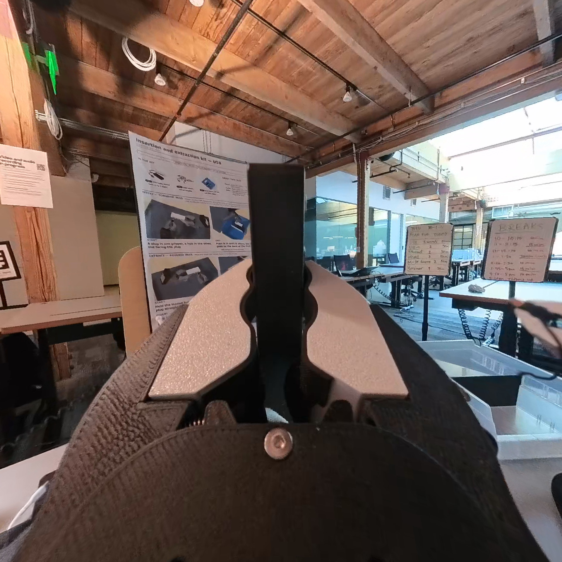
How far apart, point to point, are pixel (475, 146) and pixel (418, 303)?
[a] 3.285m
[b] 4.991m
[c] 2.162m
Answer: a
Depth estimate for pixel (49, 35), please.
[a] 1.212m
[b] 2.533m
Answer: b
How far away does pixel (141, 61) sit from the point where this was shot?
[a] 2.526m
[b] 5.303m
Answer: a
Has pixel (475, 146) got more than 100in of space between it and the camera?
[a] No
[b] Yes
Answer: b
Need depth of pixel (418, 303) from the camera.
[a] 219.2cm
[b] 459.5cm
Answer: b
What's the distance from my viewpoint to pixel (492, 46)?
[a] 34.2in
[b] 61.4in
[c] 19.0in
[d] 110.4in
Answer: d
